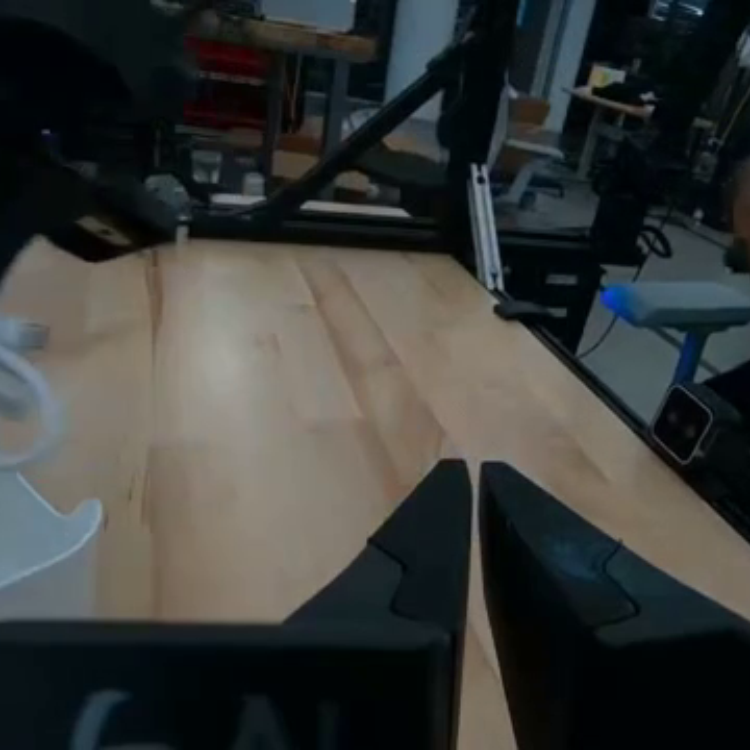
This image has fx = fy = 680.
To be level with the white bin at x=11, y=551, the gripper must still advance 4.5 in.
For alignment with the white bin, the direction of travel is left.
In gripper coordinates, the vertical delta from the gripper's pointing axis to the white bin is 3.5 in down.
